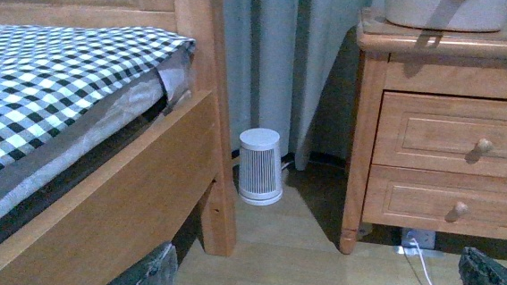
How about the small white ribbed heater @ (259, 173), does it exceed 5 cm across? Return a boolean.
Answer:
true
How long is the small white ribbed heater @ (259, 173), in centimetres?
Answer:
It measures roughly 20.9 cm.
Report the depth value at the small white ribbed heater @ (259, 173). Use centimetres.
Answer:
Approximately 95.2 cm.
